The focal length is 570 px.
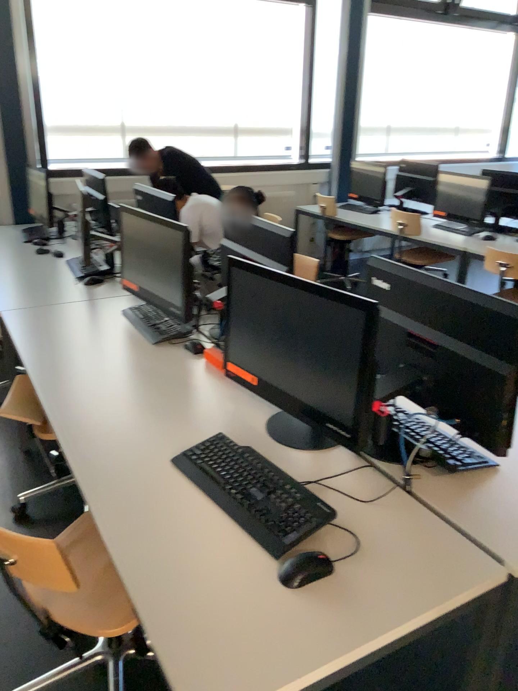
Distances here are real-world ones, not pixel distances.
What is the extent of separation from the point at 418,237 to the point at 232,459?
11.5ft

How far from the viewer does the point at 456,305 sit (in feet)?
4.86

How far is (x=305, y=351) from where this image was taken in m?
1.52

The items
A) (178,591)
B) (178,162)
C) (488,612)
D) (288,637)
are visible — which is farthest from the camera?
(178,162)

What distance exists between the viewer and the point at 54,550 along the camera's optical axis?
1.26 metres

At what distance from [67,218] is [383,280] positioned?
297cm

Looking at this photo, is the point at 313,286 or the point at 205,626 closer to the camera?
the point at 205,626

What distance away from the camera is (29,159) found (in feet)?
14.7

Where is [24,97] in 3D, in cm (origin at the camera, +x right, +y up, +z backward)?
(-179, 184, -440)

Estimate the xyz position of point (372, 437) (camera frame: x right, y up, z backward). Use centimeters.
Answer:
(31, -27, -155)

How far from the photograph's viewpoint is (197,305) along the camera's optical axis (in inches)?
92.8

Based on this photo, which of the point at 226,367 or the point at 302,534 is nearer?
the point at 302,534

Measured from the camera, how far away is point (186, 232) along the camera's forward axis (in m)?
2.27

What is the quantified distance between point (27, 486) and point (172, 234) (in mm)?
1347

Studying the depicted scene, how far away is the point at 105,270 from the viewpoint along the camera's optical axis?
3193 mm

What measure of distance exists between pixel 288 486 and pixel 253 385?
0.55 meters

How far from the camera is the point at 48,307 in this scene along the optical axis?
2674 millimetres

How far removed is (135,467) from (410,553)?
2.34 feet

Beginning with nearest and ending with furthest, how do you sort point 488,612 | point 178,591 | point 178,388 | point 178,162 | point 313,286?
point 178,591 < point 488,612 < point 313,286 < point 178,388 < point 178,162

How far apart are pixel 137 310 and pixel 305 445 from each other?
131 centimetres

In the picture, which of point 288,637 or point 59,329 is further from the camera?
point 59,329

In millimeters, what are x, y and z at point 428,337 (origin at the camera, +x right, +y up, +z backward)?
(455, 1, -1527)

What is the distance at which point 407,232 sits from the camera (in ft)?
15.3
